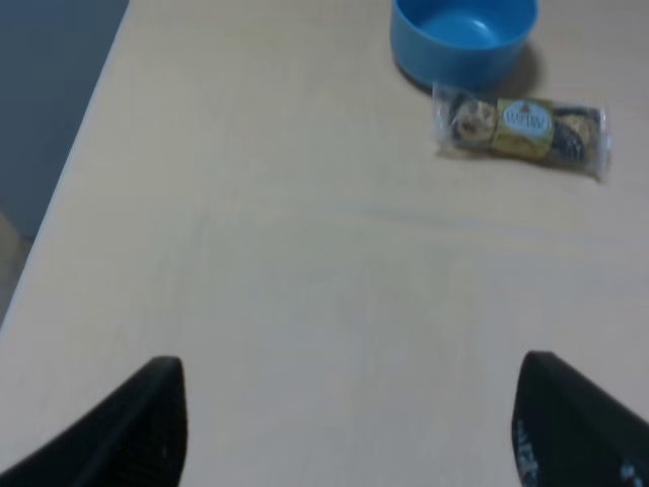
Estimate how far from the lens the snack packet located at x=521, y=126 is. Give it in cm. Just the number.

41.6

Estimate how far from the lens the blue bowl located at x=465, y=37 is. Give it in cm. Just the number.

52.5

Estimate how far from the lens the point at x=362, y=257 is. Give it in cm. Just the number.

40.6

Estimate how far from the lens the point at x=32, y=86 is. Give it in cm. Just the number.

72.0

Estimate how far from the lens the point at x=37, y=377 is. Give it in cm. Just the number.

34.6

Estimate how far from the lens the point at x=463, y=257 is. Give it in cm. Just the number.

41.0

